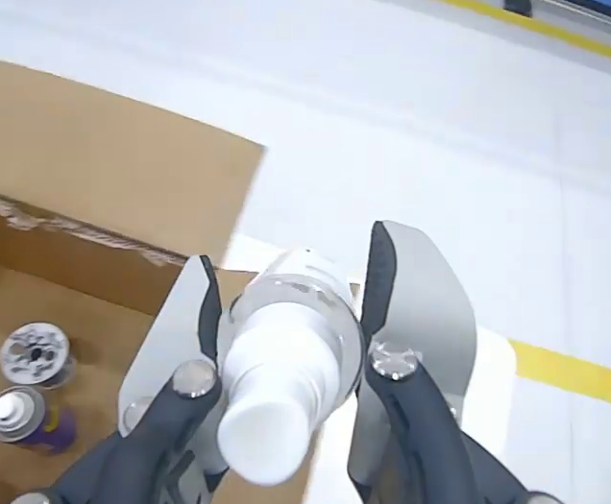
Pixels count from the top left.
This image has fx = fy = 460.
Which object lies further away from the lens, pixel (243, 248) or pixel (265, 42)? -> pixel (265, 42)
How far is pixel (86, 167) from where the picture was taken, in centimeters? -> 38.7
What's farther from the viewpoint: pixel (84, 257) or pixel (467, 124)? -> pixel (467, 124)
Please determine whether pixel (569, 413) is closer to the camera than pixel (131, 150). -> no
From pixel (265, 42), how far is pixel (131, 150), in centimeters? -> 144.1
